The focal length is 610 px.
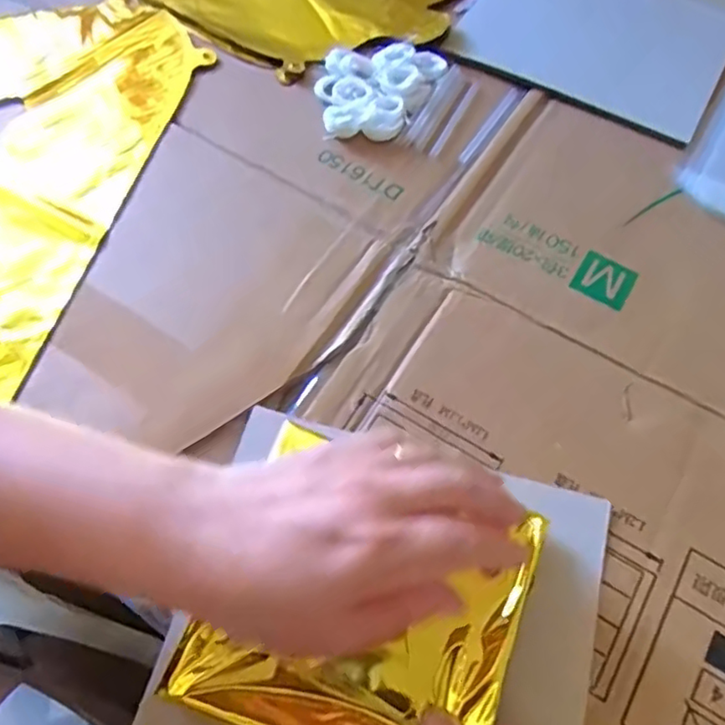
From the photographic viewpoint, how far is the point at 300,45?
47.5cm

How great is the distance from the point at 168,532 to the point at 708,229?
1.230 feet

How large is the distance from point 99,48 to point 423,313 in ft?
1.084

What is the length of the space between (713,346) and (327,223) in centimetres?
24.4

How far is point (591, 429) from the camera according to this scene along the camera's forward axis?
329mm

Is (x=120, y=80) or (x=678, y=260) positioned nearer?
(x=678, y=260)

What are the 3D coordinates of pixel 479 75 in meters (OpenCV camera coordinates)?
(0.088, -0.216, 0.458)

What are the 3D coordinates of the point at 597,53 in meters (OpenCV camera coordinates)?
(0.215, -0.284, 0.557)

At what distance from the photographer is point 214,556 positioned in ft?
0.701

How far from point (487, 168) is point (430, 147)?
42 millimetres

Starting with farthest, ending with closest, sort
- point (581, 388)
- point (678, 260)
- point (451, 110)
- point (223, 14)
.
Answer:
point (223, 14) → point (451, 110) → point (678, 260) → point (581, 388)

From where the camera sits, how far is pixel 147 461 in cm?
23.6

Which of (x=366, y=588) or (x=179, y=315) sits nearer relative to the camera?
(x=366, y=588)

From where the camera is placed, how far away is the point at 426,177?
41.3cm

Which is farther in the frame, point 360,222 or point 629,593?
point 360,222

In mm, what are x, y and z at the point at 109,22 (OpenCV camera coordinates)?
(-201, -271, 483)

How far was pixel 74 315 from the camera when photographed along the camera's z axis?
0.361m

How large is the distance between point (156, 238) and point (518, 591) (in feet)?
0.958

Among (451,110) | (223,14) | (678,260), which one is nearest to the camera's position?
(678,260)

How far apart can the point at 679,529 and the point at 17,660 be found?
0.386m

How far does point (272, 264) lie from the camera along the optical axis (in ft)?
1.237

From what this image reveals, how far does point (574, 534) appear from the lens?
302mm

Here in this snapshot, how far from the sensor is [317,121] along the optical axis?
0.428 metres
